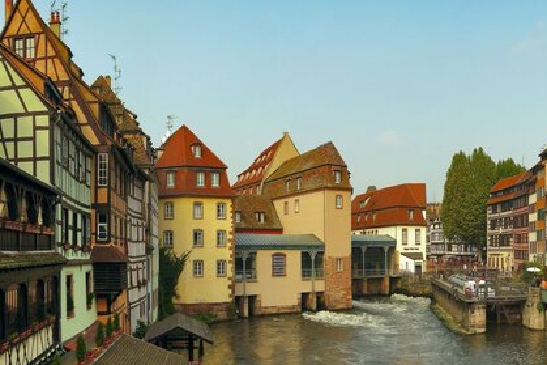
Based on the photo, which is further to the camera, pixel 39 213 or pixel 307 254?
pixel 307 254

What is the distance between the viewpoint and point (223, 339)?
4490 centimetres

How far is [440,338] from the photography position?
45935 millimetres

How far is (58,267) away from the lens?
2285 cm

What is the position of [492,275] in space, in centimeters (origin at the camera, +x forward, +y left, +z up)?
(6285, -2175, -919)

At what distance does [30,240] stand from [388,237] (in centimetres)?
6050

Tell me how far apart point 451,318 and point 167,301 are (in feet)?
78.4

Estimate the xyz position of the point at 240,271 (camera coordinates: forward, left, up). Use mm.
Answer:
(57311, 2922, -7965)

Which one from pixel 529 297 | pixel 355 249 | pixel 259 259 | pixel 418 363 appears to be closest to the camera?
pixel 418 363

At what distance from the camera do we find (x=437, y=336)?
46.5 m

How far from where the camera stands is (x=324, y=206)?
61.1 meters

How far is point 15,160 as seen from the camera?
24745mm

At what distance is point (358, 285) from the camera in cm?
7491

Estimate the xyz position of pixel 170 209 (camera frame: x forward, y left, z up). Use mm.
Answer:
(54881, 8807, -2351)

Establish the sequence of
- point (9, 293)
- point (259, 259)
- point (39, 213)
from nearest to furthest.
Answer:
point (9, 293), point (39, 213), point (259, 259)

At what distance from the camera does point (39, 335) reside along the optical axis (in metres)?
21.1

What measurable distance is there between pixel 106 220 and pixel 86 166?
8.86ft

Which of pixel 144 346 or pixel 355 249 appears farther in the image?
pixel 355 249

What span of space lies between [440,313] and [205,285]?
71.1 feet

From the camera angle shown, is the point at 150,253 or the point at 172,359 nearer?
the point at 172,359

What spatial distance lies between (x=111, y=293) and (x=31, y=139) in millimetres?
9255

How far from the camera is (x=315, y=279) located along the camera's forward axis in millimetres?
60106

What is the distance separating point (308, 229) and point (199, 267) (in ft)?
45.0
